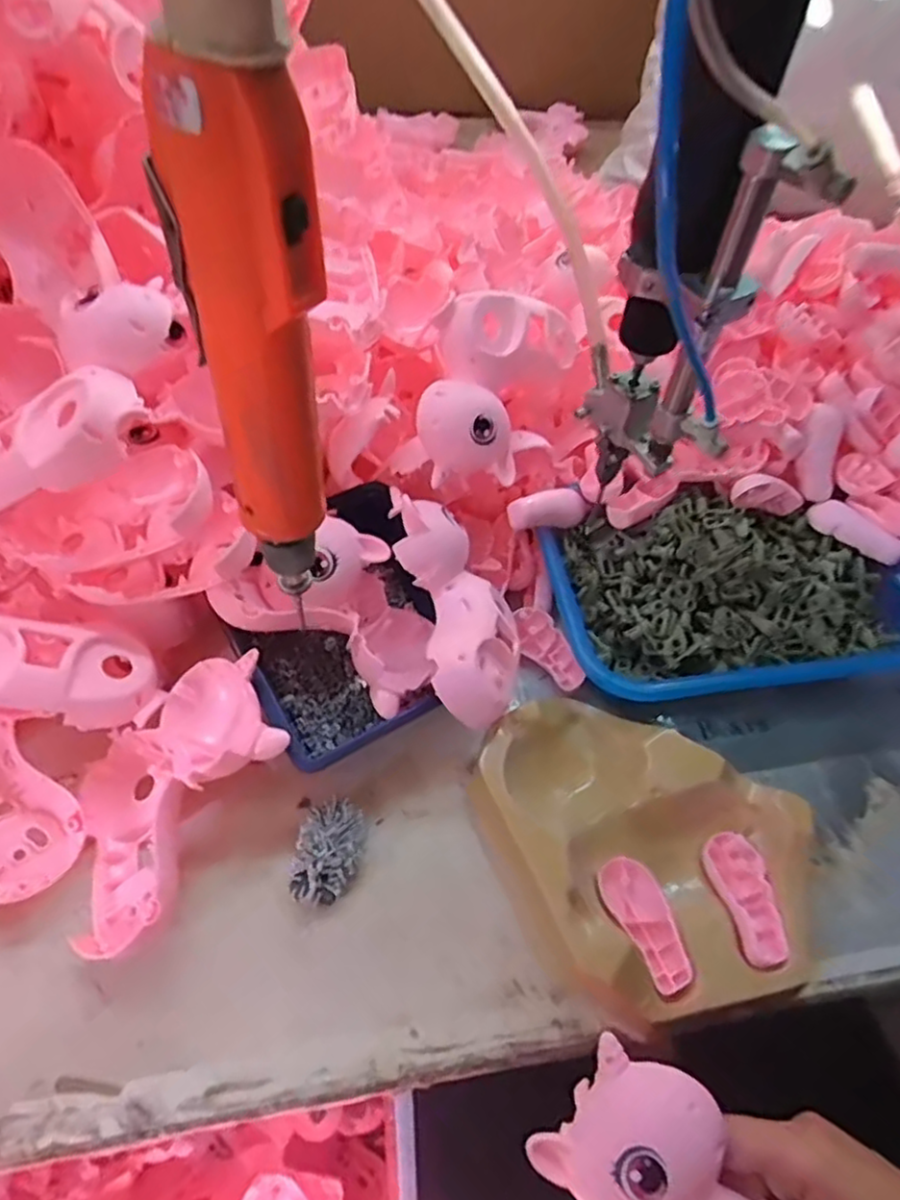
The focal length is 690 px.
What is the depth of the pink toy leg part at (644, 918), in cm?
36.9
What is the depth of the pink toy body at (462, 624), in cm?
42.3
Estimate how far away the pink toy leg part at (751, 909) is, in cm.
37.8
